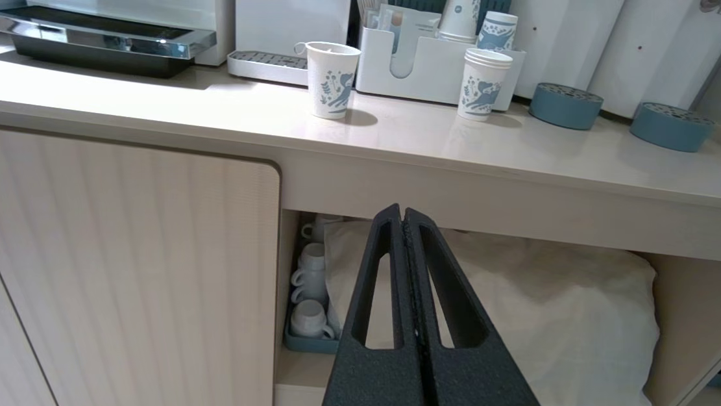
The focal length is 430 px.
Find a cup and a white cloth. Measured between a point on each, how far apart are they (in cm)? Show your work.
Cup: pixel (331, 57), depth ≈ 54.6 cm
White cloth: pixel (562, 293), depth ≈ 83.4 cm
Difference across the image ≈ 54.8 cm
Depth difference = 83.4 − 54.6 = 28.8 cm
Straight-line distance = √(difference across the image² + depth difference²) = √(54.8² + 28.8²) = 61.9 cm
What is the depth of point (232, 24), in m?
0.728
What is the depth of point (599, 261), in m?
0.913
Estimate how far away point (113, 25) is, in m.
0.644
